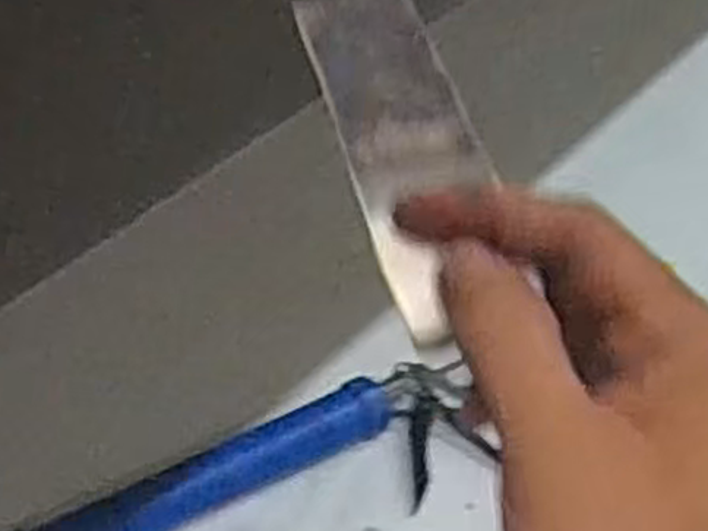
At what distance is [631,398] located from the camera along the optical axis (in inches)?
10.32

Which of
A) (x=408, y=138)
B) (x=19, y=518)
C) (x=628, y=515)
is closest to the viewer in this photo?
(x=628, y=515)

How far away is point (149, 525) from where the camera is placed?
1.025 m

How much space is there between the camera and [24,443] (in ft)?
3.319

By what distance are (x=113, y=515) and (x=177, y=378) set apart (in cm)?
13.7

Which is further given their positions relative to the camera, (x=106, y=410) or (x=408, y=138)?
(x=106, y=410)

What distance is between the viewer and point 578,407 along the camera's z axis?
25.1 cm

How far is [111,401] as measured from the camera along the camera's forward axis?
104.3cm

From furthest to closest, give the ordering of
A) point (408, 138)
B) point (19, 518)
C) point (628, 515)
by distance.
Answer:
point (19, 518)
point (408, 138)
point (628, 515)

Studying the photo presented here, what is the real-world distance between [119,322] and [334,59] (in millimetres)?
771

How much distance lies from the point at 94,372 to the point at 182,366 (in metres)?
0.080

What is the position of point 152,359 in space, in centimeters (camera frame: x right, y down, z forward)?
(-18.6, 8.7, 105.4)

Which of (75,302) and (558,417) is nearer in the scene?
(558,417)

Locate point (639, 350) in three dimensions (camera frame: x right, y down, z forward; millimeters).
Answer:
(66, 19, 261)

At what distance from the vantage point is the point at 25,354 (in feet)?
3.323

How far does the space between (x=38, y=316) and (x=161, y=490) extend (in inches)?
7.63

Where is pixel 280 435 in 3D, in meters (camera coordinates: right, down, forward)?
(-0.069, 0.158, 1.056)

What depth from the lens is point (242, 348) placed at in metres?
1.070

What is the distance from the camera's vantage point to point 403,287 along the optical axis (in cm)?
28.8

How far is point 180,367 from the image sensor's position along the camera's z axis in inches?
41.73

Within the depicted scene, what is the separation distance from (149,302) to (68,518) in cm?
20.7

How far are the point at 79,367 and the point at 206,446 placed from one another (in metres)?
0.139

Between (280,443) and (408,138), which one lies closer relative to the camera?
(408,138)
